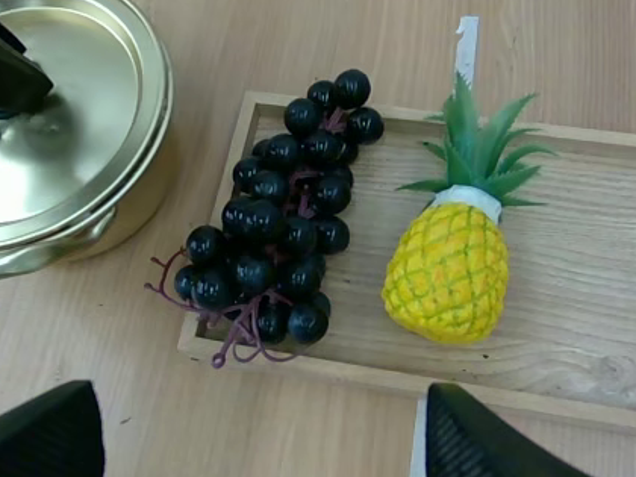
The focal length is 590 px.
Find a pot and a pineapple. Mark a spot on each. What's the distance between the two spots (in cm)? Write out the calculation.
Pot: pixel (61, 182), depth: about 28.9 cm
Pineapple: pixel (444, 288), depth: about 26.1 cm
Offset in the image plane: about 19.0 cm
Depth offset = 28.9 - 26.1 = 2.8 cm
Total distance = sqrt(offset in the image plane^2 + depth offset^2) = sqrt(19.0^2 + 2.8^2) = 19.2 cm
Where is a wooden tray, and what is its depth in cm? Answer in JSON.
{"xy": [600, 341], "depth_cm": 30.3}
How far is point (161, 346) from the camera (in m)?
0.330
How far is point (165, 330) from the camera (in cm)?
33.3
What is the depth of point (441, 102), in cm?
36.9
